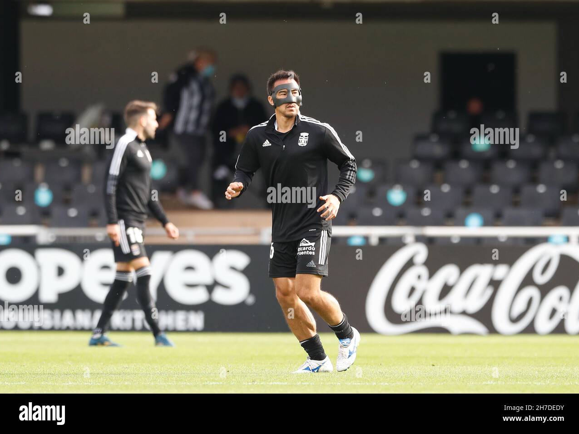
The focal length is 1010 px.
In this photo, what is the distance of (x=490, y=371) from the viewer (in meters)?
7.82

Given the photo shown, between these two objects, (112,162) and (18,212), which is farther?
(18,212)

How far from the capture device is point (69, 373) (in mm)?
7558

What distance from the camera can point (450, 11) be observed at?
18791 millimetres

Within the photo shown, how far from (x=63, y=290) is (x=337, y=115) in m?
8.63

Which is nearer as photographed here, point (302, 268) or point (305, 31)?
point (302, 268)

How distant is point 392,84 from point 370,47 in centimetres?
83

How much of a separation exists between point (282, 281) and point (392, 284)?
14.8 ft

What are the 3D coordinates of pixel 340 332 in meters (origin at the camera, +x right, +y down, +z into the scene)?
(0.38, 0.87, 7.53)

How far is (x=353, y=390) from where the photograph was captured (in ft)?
21.3

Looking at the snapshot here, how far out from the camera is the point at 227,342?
428 inches

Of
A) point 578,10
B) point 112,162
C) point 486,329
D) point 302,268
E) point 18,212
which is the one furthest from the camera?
point 578,10

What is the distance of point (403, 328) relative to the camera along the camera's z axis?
11771 millimetres

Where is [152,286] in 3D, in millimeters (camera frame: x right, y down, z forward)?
(-1620, 821, 11949)

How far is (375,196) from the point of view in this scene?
15216 millimetres

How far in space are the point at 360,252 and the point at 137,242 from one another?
3.01 metres

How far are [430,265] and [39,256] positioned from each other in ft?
15.2

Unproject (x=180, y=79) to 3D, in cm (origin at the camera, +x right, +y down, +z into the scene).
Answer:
(-165, -207, 1520)

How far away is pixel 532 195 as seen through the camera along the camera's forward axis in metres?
15.2

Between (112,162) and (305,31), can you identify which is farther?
(305,31)

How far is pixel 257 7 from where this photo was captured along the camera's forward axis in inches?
740

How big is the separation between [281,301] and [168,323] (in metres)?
4.75

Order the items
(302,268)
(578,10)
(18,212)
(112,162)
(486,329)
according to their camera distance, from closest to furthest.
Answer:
(302,268) → (112,162) → (486,329) → (18,212) → (578,10)
